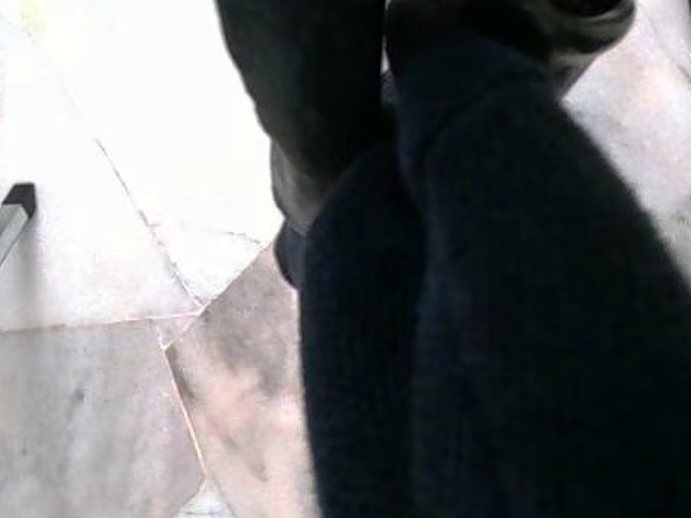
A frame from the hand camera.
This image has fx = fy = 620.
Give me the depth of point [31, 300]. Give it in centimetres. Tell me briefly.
Somewhere near 71.8cm.

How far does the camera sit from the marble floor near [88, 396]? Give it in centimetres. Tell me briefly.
The depth is 72.7cm.

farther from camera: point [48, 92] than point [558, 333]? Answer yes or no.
yes

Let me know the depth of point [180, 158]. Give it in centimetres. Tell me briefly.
Looks like 68.3cm.

